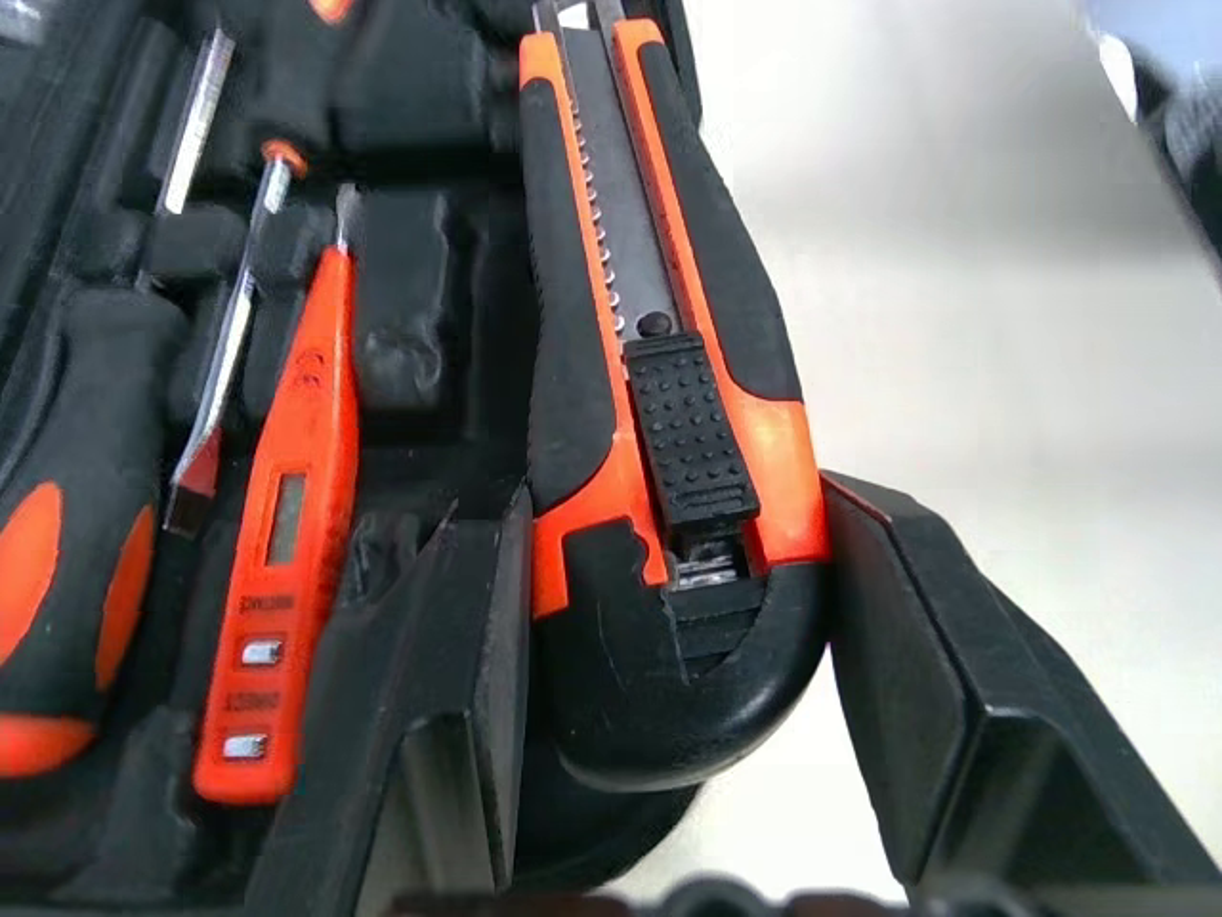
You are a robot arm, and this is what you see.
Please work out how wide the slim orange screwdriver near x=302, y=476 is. roughly 1.8 centimetres
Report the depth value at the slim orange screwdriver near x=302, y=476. About 13.1 centimetres.
